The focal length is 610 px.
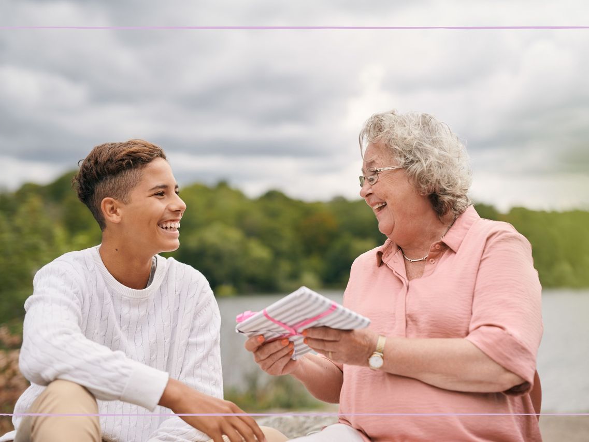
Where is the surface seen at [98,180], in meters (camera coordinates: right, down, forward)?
(-0.75, -0.15, 2.36)

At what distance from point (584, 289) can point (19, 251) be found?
5580 millimetres

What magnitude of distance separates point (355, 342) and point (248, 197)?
22.5 feet

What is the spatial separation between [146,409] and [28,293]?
13.3ft

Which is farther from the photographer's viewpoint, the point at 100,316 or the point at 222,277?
the point at 222,277

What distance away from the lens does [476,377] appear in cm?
188

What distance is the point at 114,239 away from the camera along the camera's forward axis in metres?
2.32

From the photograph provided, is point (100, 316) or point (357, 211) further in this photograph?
point (357, 211)

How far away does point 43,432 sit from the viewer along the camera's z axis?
183 cm

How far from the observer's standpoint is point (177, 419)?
7.33 feet

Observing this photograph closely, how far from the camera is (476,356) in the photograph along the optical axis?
1.86 metres

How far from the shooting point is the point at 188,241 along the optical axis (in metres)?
8.08

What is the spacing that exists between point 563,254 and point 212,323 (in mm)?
5217

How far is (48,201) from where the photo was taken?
6478 mm

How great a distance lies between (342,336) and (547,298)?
19.2 feet

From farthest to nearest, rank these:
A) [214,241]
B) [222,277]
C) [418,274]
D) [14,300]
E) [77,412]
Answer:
1. [214,241]
2. [222,277]
3. [14,300]
4. [418,274]
5. [77,412]

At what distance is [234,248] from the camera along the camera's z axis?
778cm

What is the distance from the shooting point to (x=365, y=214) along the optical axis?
23.3 ft

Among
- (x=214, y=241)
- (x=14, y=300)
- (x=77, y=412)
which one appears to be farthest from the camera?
(x=214, y=241)

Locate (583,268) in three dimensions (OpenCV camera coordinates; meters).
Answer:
(2.90, 0.48, 6.11)

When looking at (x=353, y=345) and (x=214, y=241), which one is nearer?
(x=353, y=345)

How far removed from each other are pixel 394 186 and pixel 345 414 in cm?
85

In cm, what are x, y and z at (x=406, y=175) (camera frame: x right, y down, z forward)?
(41, -17, 222)
